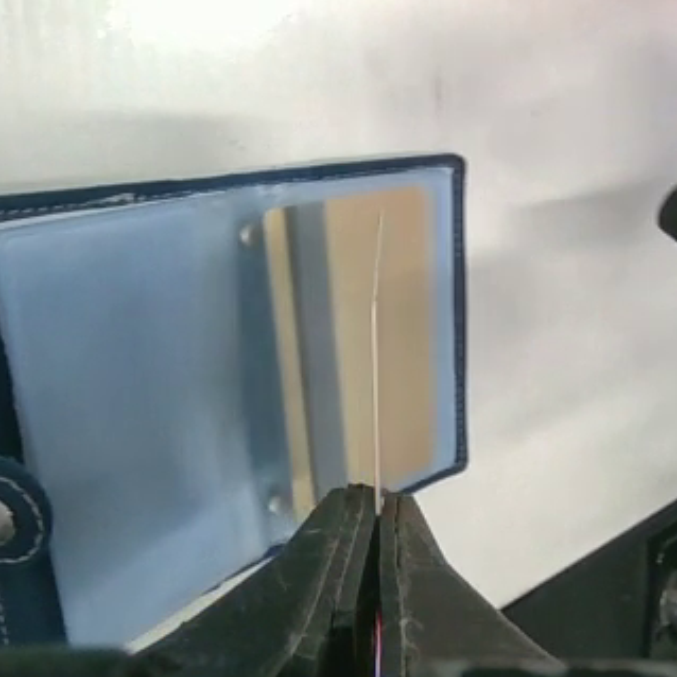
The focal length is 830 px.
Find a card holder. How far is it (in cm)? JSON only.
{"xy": [151, 366], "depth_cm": 18.6}
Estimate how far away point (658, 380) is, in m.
0.385
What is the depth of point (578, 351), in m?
0.329
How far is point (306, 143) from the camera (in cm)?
21.2
